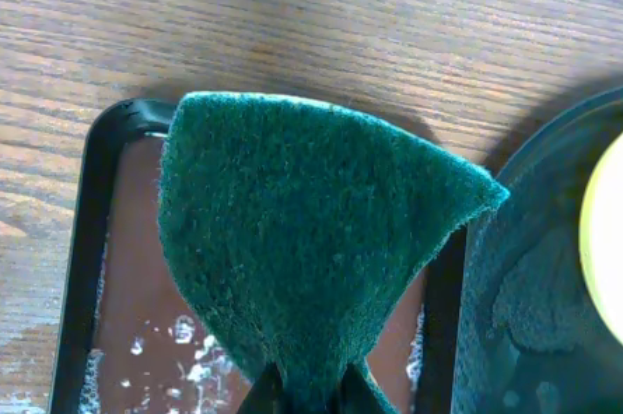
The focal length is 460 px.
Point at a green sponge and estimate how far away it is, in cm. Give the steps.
Position in the image: (317, 200)
Edges: (171, 127), (396, 303)
Span in pixels = sqrt((396 - 171)^2 + (303 - 127)^2) = 286 px
True span ≈ 5.8 cm
Depth = focal length * true span / span in pixels = 460 * 5.8 / 286 = 9.3 cm
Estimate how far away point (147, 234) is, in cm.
23.3
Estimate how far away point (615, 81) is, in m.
0.307
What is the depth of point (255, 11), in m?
0.259
